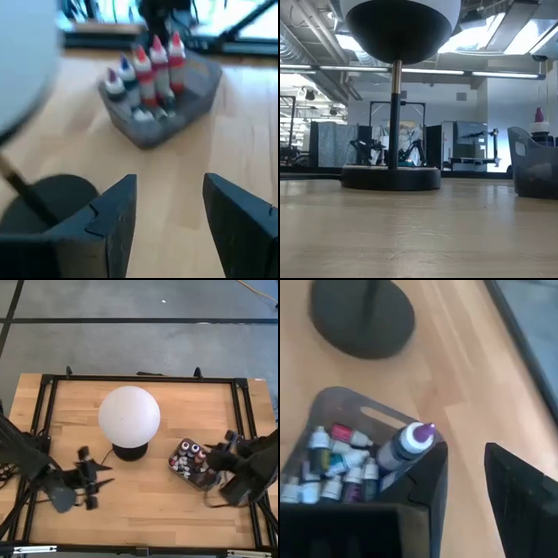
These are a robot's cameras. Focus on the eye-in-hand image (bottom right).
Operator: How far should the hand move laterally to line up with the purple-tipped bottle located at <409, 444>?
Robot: left 40mm
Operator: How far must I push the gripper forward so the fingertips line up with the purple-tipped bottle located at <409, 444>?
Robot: approx. 113mm
